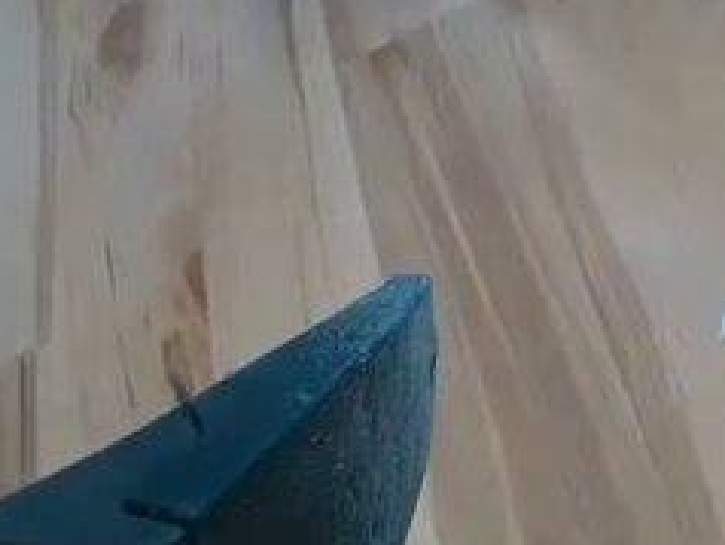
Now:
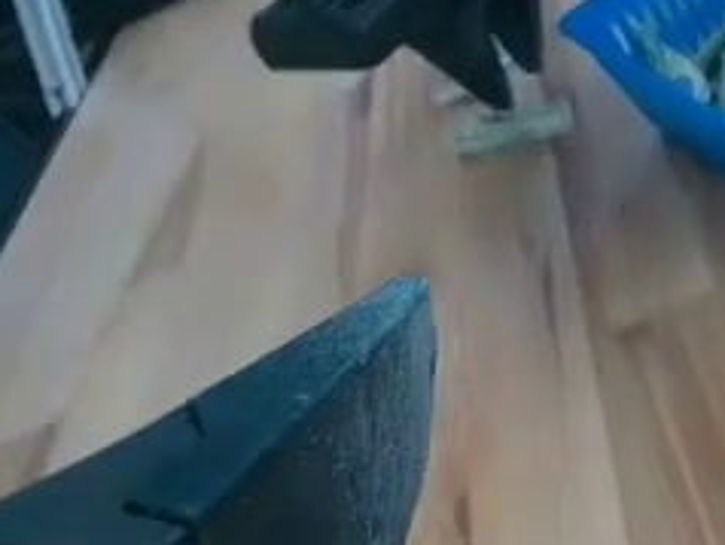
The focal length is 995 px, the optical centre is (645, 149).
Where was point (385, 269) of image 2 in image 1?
[96, 3]
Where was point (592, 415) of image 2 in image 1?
[341, 153]
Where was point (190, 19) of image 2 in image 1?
out of view
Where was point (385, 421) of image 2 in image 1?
on the gripper
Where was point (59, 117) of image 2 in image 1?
out of view
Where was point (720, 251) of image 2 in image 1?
out of view
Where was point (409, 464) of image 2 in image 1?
on the gripper
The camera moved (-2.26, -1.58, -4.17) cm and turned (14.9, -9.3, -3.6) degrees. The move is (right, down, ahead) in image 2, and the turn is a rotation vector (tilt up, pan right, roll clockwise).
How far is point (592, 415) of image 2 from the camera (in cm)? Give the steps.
In image 1: (341, 153)
Lens distortion: small
Without the rotation = (341, 153) rotated by (-14.9, 9.3, 3.6) degrees = (497, 399)
Disparity in x = 497 - 592 = -95 px
Pixels from centre = 497 - 645 = -148 px
Depth = (focal length · move right - pixels from centre · move ahead) / disparity = (995 · (-2.26) - (-148) · (-4.17)) / (-95) = (-2248.7 - 617.16) / (-95) = -2865.86 / (-95) = 30.2 cm
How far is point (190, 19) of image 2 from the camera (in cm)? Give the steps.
In image 1: out of view, so can't triangulate
Depth by eye ≈ 71.7 cm
